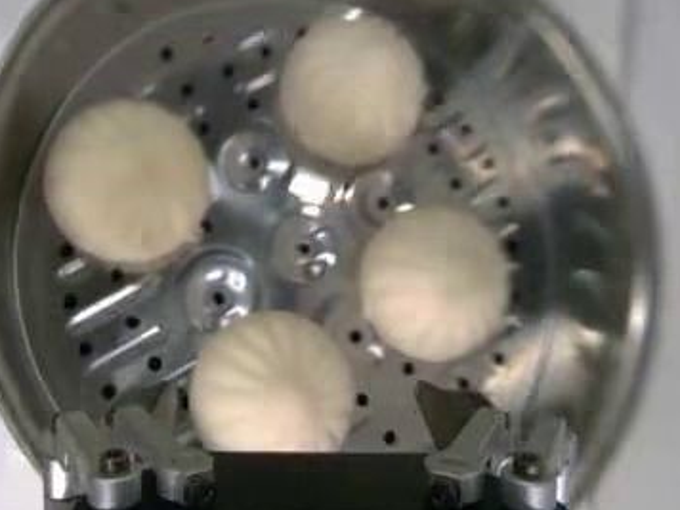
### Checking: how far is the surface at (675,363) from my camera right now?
0.54 m

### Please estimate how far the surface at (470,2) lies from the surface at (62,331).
0.25 m

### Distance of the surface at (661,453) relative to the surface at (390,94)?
0.38 m

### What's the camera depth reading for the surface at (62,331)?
0.28 m

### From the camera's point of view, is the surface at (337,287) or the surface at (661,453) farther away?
The surface at (661,453)

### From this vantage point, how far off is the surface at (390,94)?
0.32 m

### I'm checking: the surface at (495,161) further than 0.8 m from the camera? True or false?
False

